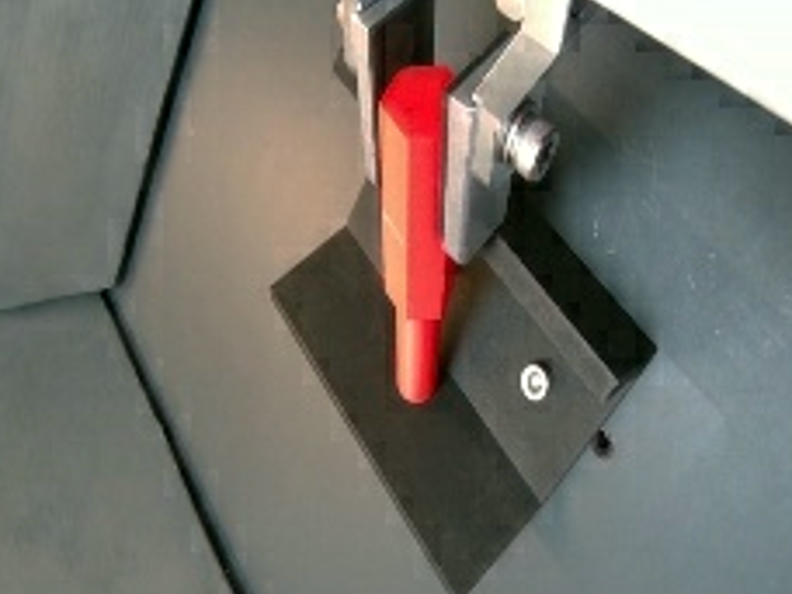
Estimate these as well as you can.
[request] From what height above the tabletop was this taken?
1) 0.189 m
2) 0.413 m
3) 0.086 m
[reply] 1)
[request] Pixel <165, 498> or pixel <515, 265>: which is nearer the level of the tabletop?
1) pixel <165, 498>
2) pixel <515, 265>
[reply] 1)
